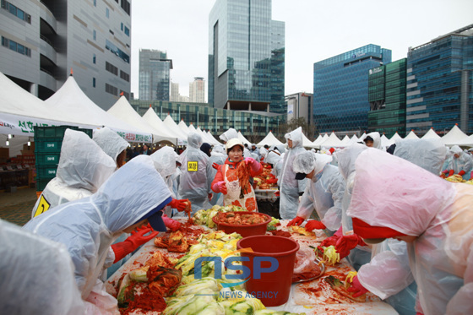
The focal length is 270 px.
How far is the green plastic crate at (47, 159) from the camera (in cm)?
403.5
